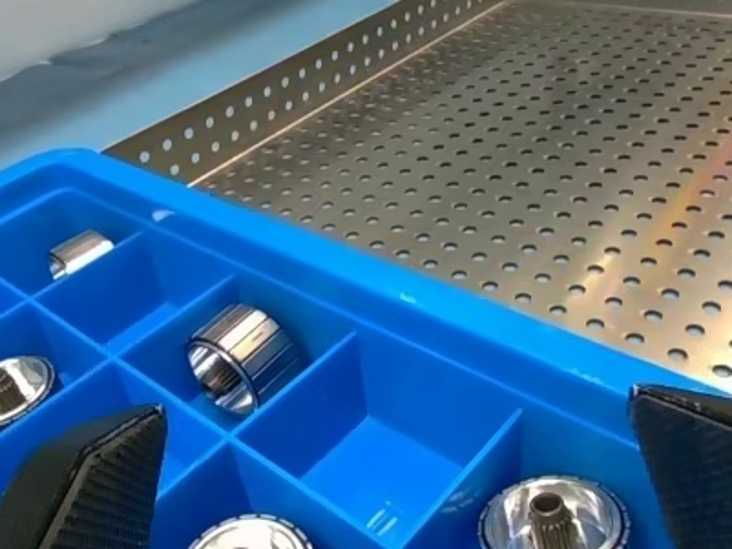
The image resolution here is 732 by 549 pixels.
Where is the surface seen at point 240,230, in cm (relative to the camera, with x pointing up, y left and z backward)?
(1.4, 4.1, -23.4)

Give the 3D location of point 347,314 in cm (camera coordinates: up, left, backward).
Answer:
(-1.2, 0.5, -20.9)

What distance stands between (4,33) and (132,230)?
415mm

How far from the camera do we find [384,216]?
0.340m

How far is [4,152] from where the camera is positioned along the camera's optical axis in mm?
468

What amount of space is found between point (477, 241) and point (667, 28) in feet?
0.910

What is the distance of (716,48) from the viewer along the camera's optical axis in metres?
0.456

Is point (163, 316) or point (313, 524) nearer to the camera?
point (313, 524)

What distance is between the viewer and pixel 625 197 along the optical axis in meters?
0.329

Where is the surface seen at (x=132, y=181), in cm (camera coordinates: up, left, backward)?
(3.6, 9.0, -27.5)

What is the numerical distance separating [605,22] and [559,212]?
0.839ft

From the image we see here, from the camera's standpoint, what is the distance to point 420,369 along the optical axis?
0.198 meters

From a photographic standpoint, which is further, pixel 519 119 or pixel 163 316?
pixel 519 119

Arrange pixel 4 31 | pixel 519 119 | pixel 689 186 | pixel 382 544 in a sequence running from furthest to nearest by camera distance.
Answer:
pixel 4 31 > pixel 519 119 > pixel 689 186 > pixel 382 544

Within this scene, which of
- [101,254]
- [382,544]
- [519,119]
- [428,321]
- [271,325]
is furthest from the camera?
[519,119]

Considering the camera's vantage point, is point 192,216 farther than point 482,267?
No

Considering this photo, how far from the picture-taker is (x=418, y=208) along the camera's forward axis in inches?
13.52

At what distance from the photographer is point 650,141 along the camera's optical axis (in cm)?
37.0

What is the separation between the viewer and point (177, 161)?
39.9 centimetres

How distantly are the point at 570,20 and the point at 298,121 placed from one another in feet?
0.714

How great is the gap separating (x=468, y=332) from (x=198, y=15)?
22.28 inches

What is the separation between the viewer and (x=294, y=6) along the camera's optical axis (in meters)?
0.638

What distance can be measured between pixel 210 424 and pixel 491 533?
0.077 meters
